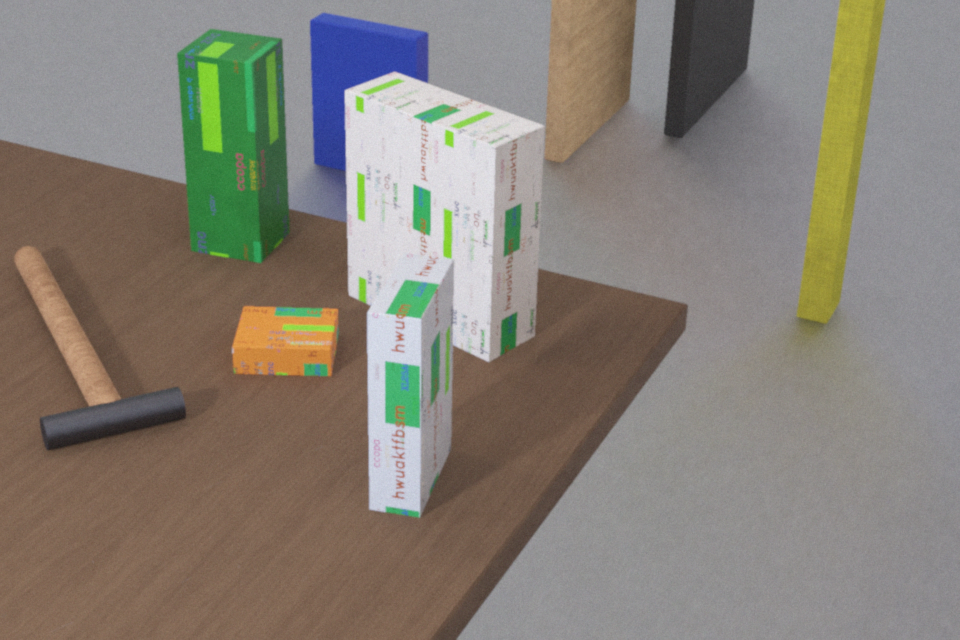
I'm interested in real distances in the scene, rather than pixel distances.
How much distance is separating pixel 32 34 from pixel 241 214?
334.2cm

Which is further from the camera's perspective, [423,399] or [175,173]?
[175,173]

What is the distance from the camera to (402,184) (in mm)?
1400

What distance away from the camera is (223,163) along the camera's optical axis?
59.65 inches

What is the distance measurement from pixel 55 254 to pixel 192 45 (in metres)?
0.247

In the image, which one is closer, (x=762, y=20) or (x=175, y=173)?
(x=175, y=173)

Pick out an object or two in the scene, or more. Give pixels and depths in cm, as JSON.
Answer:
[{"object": "hammer", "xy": [88, 372], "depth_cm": 133.3}]

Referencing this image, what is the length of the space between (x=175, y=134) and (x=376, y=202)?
2.719 metres

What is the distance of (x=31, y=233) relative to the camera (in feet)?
5.247

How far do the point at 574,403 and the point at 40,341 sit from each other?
46.7cm

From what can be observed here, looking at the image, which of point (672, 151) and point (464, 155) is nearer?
point (464, 155)

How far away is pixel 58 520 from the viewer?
1.201 metres

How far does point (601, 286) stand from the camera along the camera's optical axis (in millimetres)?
1533

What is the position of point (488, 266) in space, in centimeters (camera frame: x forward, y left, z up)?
(136.5, -0.7, 4.5)

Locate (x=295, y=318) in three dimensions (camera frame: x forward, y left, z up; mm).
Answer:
(1412, 159, 1)

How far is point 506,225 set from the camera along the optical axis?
135.7 centimetres

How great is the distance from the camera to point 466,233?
4.489 feet

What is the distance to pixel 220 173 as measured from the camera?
1.521 meters
